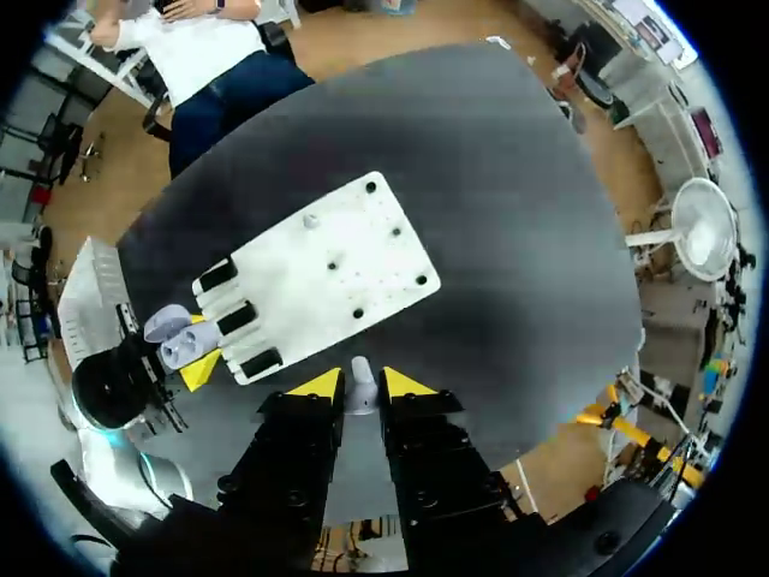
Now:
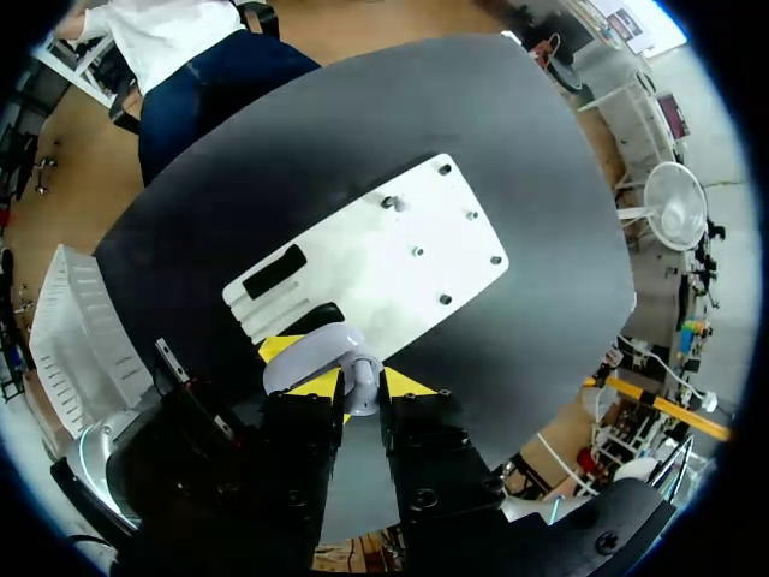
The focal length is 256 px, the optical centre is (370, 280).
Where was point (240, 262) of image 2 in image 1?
[206, 264]
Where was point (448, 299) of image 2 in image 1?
[360, 314]
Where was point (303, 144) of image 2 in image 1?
[256, 171]
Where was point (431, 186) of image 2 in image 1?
[356, 204]
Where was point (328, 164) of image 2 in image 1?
[271, 187]
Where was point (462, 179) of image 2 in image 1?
[391, 196]
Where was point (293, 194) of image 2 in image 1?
[244, 213]
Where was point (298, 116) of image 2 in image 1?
[256, 146]
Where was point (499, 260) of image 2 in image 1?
[424, 279]
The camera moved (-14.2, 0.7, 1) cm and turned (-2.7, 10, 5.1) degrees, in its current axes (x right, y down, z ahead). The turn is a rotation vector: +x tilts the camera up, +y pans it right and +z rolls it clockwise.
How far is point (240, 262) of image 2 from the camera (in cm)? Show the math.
In image 1: (206, 264)
Lens distortion: too large to triangulate
Depth ≈ 24.7 cm
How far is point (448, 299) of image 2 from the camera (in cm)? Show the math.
In image 1: (360, 314)
Lens distortion: small
Corrected for the turn = (360, 314) rotated by (2.7, -10, -5.1) degrees = (317, 305)
Parallax in x = 317 - 448 = -131 px
Pixels from centre = 317 - 370 = -53 px
Depth = (focal length × move right - pixels from centre × move ahead) / parallax = (256 × (-14.2) - (-53) × 1) / (-131) = (-3635.2 - (-53)) / (-131) = -3582.2 / (-131) = 27.3 cm
